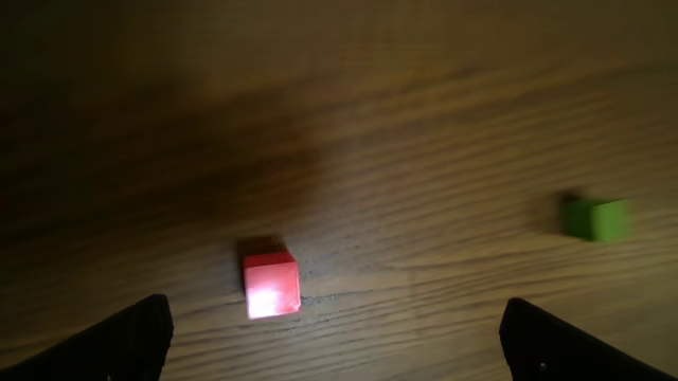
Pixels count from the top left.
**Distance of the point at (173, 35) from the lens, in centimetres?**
17.9

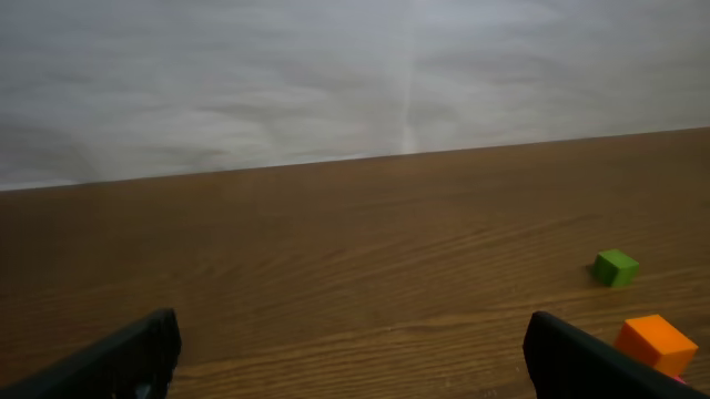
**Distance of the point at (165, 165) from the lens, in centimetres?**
59.6

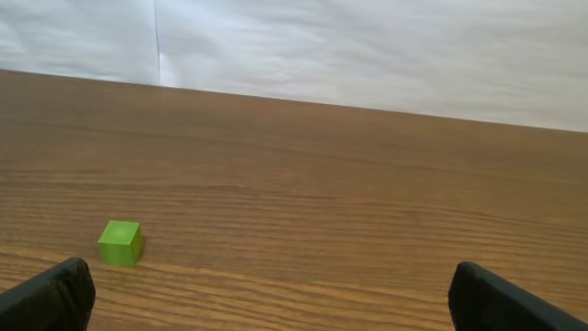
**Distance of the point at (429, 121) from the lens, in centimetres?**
62.8

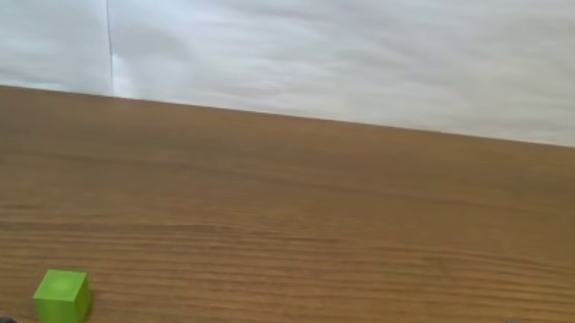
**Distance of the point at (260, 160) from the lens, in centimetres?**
52.2

